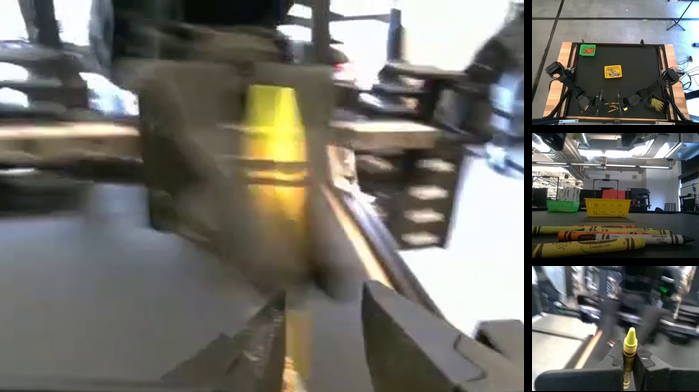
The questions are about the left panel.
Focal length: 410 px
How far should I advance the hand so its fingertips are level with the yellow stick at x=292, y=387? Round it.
It's 4 in.
